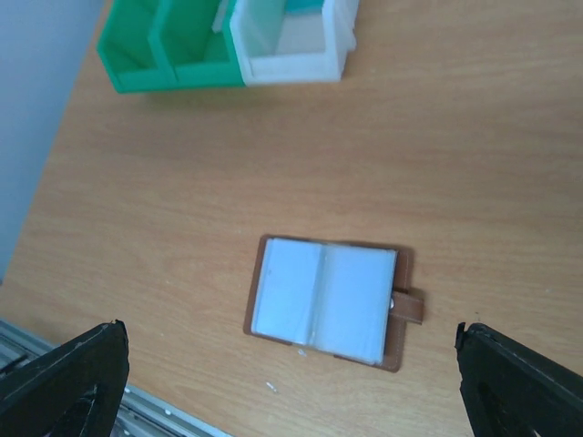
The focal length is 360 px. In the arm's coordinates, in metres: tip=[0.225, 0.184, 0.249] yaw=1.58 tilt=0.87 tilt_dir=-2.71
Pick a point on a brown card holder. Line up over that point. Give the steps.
Brown card holder: at (407, 307)
Going straight down, the gripper lands at: (416, 338)
Gap right in the image ≈ -0.004 m
Gap up in the image ≈ 0.025 m
Image right, in the arm's axes = (cos(yaw), sin(yaw)) = (cos(1.58), sin(1.58)) = (-0.009, 1.000)
Image up, in the arm's axes = (-sin(yaw), cos(yaw)) = (-1.000, -0.009)
Move = gap right × image right + gap up × image up = -0.004 × (-0.009, 1.000) + 0.025 × (-1.000, -0.009) = (-0.025, -0.004) m
New position = tip + move = (0.225, 0.184) + (-0.025, -0.004) = (0.200, 0.180) m
Distance to move = √((-0.025)² + (-0.004)²) = 0.025 m
Already lined up (within 0.02 m)? 0.025 ≥ 0.02, so no
